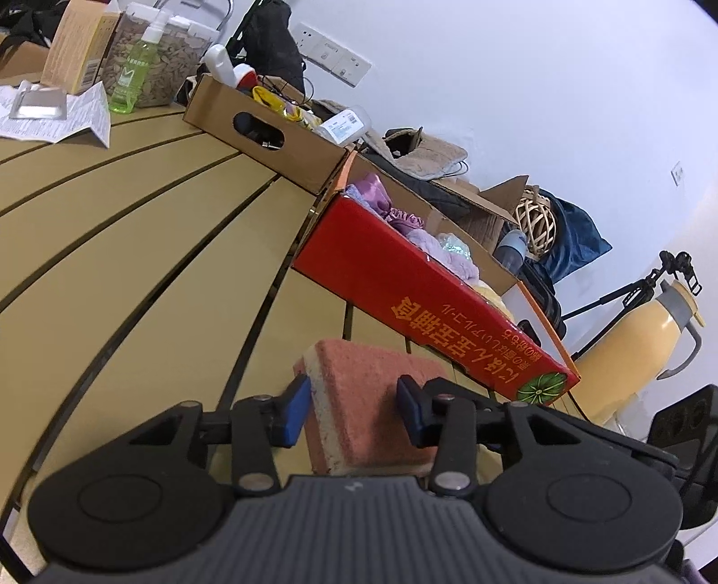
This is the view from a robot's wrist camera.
which farther the spot at (x=76, y=408) or the spot at (x=208, y=237) = spot at (x=208, y=237)
the spot at (x=420, y=118) range from camera (cm) = 85.5
estimated depth of the spot at (x=420, y=163) (cm) = 56.1
the spot at (x=216, y=289) depth estimate (cm) = 18.6
range to the spot at (x=307, y=326) (cm) = 21.2
